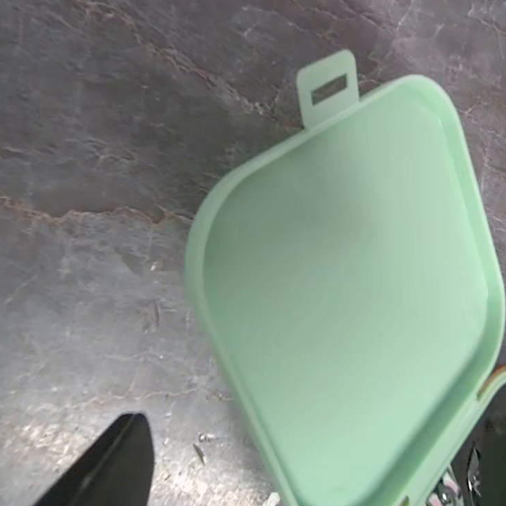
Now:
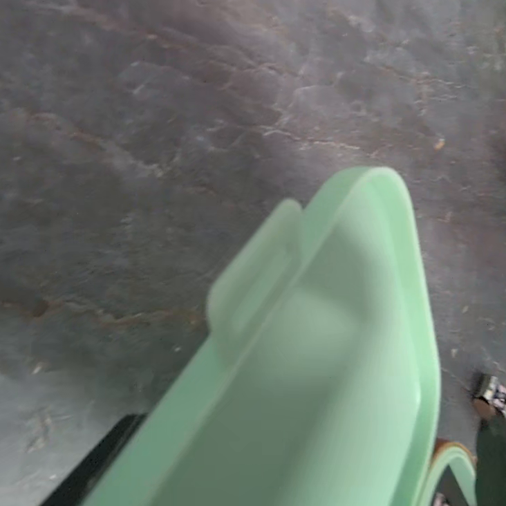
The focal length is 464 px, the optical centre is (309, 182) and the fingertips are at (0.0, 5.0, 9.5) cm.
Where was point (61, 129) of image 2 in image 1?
[181, 64]
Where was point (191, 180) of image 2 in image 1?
[289, 119]
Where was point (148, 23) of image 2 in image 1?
out of view
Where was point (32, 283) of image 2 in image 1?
[152, 195]
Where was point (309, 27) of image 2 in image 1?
out of view
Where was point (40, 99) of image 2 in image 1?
[166, 37]
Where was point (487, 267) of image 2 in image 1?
out of view
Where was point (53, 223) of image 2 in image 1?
[171, 146]
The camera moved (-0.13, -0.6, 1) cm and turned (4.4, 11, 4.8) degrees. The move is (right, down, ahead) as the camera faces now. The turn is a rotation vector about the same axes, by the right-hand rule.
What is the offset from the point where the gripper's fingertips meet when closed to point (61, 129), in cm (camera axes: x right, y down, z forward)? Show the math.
Match in image 1: (181, 64)
Lens distortion: small, but non-square pixels can throw off triangulation
Estimated depth ≈ 14.1 cm
Right of the camera = (x − centre x) × depth / focal length = (61 − 309) × 14.1 / 464 = -7.5 cm
Down from the camera = (y − centre y) × depth / focal length = (129 − 182) × 14.1 / 464 = -1.6 cm
Offset = (right, down, depth) − fingertips = (-7.5, -1.6, 14.1) − (0.0, 5.0, 9.5) = (-7.5, -6.6, 4.6) cm
Between the fingers? no
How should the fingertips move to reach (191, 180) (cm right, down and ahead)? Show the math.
Match in image 1: (289, 119)
Lens distortion: small, but non-square pixels can throw off triangulation
Estimated depth ≈ 16.7 cm
Right of the camera = (x − centre x) × depth / focal length = (191 − 309) × 16.7 / 464 = -4.2 cm
Down from the camera = (y − centre y) × depth / focal length = (180 − 182) × 16.7 / 464 = -0.1 cm
Offset = (right, down, depth) − fingertips = (-4.2, -0.1, 16.7) − (0.0, 5.0, 9.5) = (-4.2, -5.1, 7.2) cm
Between the fingers? no
